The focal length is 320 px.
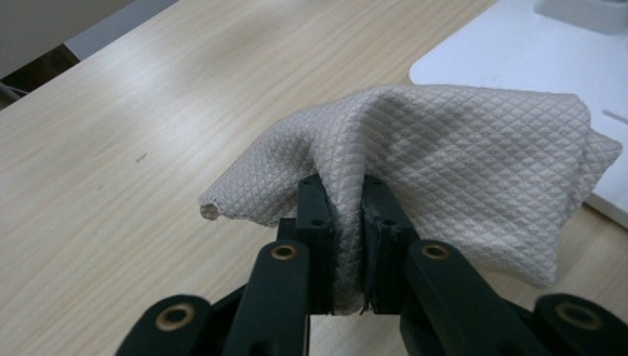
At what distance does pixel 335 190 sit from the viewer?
0.079 m

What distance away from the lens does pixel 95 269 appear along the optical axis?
18.2cm

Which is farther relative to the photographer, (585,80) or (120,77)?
(120,77)

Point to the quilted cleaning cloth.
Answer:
[458, 149]

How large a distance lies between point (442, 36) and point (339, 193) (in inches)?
7.74

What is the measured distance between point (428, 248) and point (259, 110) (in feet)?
0.603

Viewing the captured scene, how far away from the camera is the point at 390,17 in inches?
9.90

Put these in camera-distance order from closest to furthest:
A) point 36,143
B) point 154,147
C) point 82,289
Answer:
point 82,289 → point 154,147 → point 36,143

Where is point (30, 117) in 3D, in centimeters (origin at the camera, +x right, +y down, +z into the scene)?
(-26.5, -5.7, 29.8)

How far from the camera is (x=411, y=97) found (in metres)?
0.082

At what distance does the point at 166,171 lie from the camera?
0.213 metres

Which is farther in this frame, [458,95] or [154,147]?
[154,147]

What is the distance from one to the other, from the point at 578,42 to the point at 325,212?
0.610ft

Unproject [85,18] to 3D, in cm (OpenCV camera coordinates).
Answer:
(-88.1, -61.7, 123.0)

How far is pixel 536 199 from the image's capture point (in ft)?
0.272

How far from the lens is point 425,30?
0.762 feet

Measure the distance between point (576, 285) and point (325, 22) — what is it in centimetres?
24.4

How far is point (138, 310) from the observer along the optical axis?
161mm
